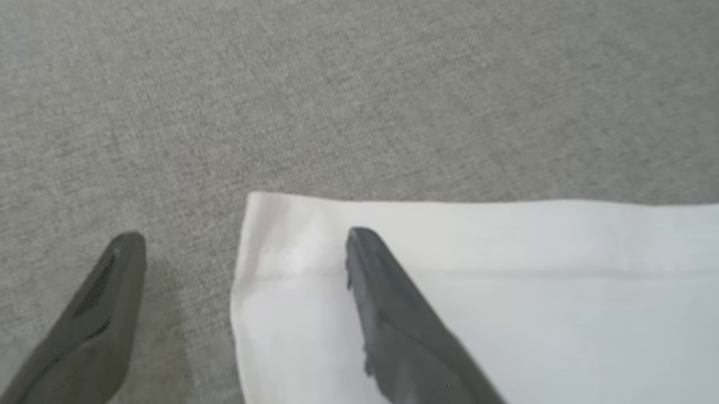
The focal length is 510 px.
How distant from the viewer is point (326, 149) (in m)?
0.12

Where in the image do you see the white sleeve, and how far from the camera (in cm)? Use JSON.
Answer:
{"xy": [620, 345], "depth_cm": 11.9}

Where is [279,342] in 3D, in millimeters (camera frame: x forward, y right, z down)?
(102, -16, 28)

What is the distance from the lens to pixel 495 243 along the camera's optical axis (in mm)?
121

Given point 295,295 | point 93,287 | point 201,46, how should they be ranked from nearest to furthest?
point 93,287
point 295,295
point 201,46

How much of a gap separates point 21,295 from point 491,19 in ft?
0.46

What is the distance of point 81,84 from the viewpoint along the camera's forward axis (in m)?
0.12

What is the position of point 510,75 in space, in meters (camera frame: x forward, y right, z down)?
(0.145, 0.039, -0.033)

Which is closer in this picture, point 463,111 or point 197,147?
point 197,147

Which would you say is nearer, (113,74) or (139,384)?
(139,384)

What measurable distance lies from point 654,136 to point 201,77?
11.6cm

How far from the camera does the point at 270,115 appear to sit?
0.12 metres

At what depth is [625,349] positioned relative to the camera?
118mm

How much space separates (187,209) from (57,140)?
0.04 m

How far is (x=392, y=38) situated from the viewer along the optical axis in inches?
5.67

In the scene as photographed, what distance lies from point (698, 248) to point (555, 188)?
3.4 centimetres

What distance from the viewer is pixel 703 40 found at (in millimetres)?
166

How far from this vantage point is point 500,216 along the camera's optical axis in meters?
0.12
